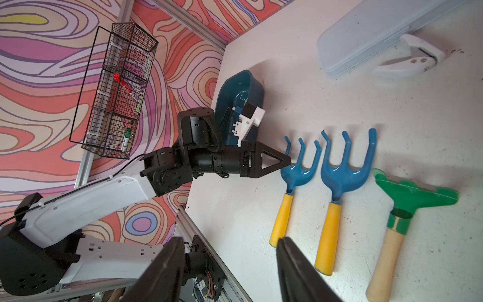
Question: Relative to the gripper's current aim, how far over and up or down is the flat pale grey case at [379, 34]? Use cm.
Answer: Right: 22.5 cm / up: 12.1 cm.

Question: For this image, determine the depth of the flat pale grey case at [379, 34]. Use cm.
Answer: 26.3 cm.

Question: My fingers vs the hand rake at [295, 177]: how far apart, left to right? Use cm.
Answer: Right: 12.5 cm.

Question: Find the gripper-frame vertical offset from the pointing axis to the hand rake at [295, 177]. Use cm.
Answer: Down: 11.4 cm.

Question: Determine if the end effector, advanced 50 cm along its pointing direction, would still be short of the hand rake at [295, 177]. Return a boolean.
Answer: False

